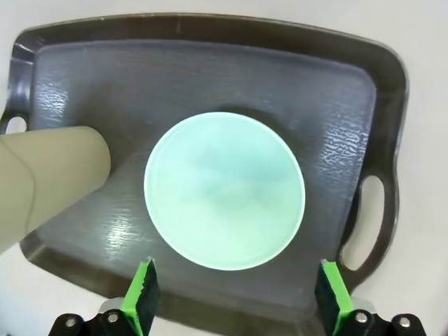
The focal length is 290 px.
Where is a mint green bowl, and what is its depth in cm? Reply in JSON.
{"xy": [225, 185], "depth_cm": 23.5}
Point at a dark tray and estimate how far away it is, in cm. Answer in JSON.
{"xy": [125, 76], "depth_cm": 24.3}
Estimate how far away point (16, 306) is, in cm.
40.5
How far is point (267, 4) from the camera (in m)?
0.20
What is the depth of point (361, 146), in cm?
22.2
